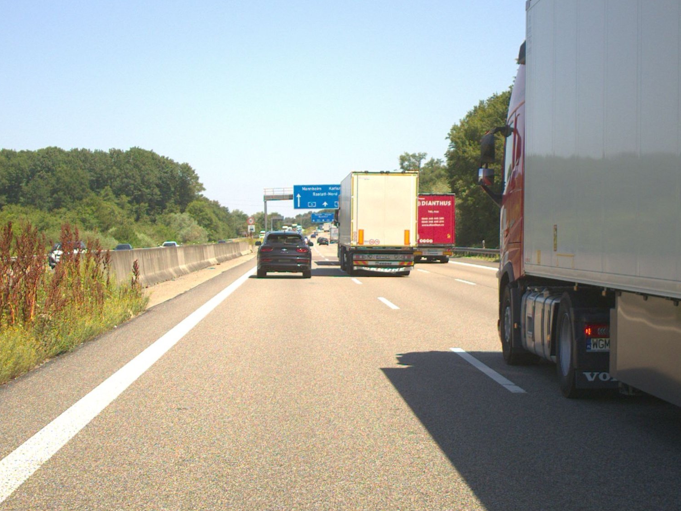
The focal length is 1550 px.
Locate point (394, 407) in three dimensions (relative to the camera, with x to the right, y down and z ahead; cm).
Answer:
(48, 134, 1387)

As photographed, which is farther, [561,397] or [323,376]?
[323,376]

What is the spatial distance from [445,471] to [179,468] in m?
1.73

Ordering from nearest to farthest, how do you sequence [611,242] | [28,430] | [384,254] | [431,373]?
[28,430] → [611,242] → [431,373] → [384,254]

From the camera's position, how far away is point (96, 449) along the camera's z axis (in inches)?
423

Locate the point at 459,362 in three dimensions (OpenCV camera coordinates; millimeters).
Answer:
(1407, 1254, 18446)

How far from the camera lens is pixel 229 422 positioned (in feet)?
40.8

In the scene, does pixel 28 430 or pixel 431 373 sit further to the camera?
pixel 431 373

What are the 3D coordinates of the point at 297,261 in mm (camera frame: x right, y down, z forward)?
(-1509, 194, 54322)

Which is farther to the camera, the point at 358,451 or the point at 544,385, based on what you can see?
the point at 544,385

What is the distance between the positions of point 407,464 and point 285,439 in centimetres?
138

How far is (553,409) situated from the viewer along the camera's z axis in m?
13.6

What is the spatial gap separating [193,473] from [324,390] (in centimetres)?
528

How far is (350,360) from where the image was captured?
18621mm

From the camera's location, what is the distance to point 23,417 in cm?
1249

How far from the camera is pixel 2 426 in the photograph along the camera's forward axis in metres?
12.0

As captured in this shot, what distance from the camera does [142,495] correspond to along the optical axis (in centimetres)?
893

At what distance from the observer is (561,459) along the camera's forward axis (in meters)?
10.6

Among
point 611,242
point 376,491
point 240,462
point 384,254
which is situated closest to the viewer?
point 376,491

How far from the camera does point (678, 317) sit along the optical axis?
10863mm

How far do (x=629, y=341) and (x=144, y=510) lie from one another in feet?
17.8

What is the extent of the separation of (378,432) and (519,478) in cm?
235

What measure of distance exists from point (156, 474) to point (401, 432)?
2.64m
